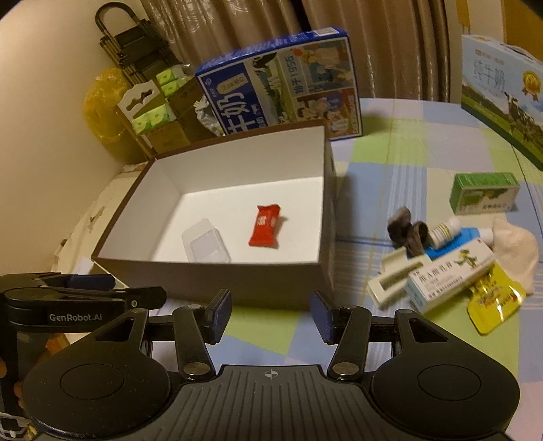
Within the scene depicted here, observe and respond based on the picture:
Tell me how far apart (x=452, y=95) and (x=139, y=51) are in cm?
205.0

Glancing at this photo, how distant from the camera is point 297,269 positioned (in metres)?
0.22

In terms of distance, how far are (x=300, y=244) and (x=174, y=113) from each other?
1.04 meters

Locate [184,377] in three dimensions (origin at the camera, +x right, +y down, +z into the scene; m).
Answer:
(-0.022, 0.036, 0.054)

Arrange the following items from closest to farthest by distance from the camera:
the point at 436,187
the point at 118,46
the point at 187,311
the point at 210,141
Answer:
1. the point at 187,311
2. the point at 436,187
3. the point at 210,141
4. the point at 118,46

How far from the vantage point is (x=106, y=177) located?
1.45 meters

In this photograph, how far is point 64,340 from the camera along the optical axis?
2.317ft

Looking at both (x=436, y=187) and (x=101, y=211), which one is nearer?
(x=436, y=187)

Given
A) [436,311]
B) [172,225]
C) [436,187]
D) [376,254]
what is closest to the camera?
[436,311]

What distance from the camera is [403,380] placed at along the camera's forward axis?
48 millimetres

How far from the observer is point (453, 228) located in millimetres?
261

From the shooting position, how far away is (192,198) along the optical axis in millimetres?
516

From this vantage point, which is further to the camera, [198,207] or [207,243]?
[198,207]

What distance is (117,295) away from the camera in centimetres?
14.7

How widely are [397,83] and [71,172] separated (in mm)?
2078

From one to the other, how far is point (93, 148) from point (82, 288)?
1.60 metres

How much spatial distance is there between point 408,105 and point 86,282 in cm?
71.3

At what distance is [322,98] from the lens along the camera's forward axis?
41.4 centimetres

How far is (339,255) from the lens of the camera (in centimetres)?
33.6

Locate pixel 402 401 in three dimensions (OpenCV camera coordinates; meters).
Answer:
(0.029, 0.037, 0.042)

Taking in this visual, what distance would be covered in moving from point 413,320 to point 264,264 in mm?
153

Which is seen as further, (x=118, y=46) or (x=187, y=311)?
(x=118, y=46)

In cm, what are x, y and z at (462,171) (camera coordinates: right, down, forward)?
(33.7, -11.2, 34.5)
